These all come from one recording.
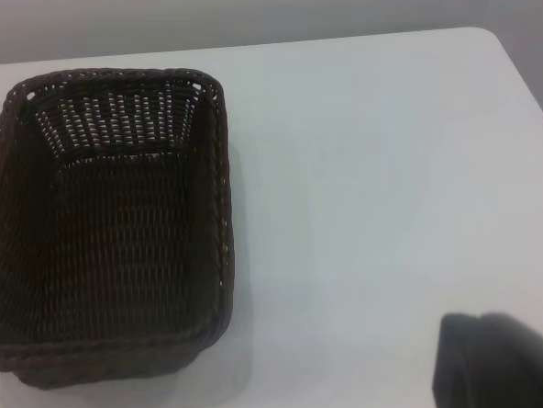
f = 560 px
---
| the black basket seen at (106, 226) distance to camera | 54.0 centimeters |
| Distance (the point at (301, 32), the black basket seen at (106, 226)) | 43.4 centimeters |
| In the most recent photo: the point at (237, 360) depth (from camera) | 46.6 centimeters |
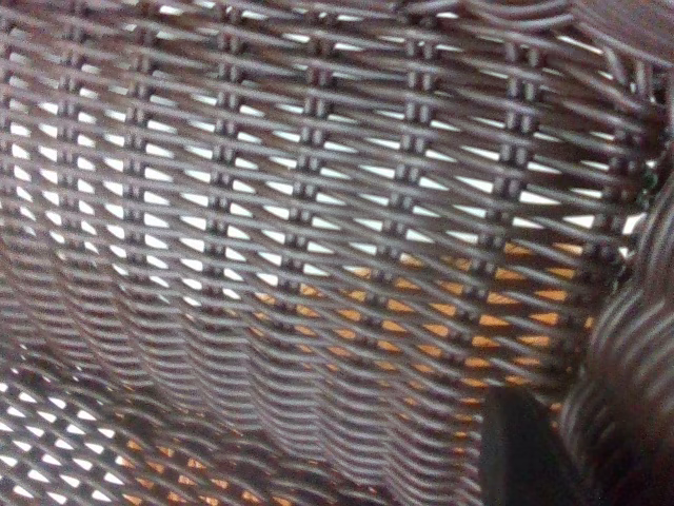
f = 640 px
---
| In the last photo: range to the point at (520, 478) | 9.1 centimeters |
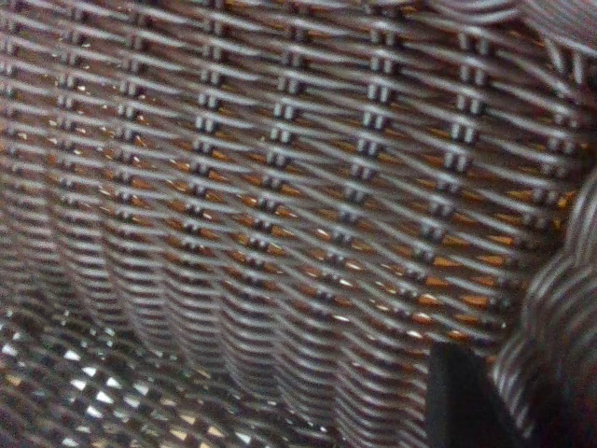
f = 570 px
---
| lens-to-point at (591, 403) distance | 11.5 centimeters |
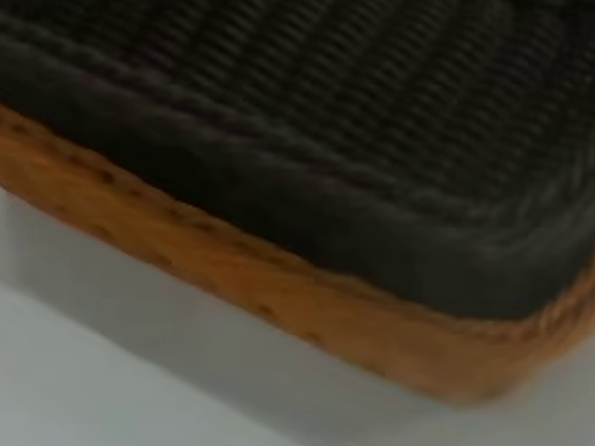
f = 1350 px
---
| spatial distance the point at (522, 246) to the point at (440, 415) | 13.5 centimeters |
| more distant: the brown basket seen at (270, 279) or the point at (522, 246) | the brown basket seen at (270, 279) |
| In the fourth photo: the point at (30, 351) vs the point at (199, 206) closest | the point at (199, 206) |
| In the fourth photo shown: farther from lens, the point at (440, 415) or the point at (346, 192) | the point at (440, 415) |
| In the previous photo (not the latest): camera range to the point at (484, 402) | 9.7 centimeters |
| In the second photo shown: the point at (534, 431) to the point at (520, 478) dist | 1.4 centimeters |
